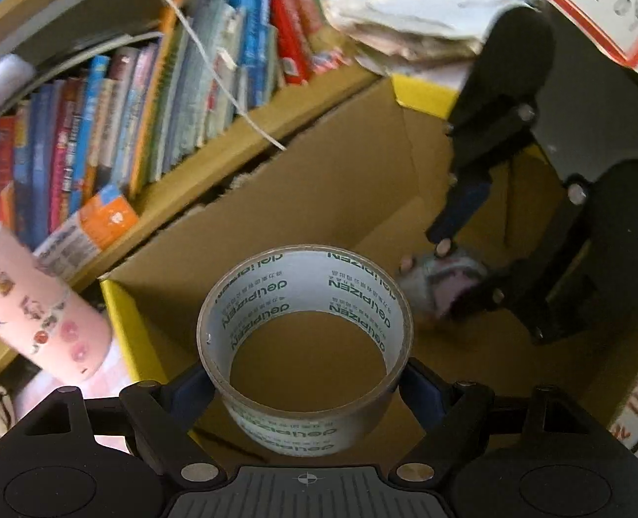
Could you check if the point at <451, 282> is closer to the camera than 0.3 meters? yes
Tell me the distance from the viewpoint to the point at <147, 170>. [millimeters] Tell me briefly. The point at <147, 170> is at a depth of 406 millimeters.
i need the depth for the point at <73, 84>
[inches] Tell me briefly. The distance between the lens and the point at <73, 84> is 11.8 inches.
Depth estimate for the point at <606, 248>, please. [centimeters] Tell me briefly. The camera is separated from the point at <606, 248> by 9.2 centimeters.
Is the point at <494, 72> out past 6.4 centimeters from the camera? yes
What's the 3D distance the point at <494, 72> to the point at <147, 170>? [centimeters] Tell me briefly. Measured in 3D, the distance from the point at <494, 72> to the point at <147, 170> is 39.5 centimeters.
